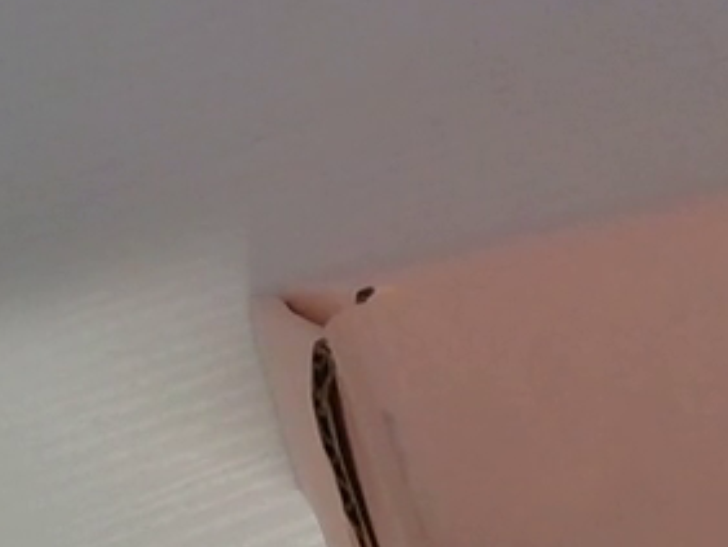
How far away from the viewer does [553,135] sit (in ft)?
0.633

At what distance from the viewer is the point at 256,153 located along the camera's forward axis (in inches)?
7.22

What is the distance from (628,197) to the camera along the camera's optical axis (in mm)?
196

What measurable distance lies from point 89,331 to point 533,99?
0.300ft

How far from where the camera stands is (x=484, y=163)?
191mm

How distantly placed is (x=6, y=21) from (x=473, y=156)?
0.276 ft

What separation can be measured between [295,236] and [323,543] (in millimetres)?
57

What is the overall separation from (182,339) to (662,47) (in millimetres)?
106

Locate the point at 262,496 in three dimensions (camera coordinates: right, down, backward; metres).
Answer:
(-0.019, 0.041, -0.185)

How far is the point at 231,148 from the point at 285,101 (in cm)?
1.3

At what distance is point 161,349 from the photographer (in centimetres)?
18.1

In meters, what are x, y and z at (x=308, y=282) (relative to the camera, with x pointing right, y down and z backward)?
(-0.010, 0.002, -0.185)

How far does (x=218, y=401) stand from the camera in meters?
0.183

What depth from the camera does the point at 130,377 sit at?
18.0cm

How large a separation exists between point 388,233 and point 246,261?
26 millimetres

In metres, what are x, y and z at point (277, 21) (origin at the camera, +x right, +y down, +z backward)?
(-0.015, -0.044, -0.184)

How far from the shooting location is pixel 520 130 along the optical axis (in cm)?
19.2

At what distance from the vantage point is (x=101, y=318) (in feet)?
0.587
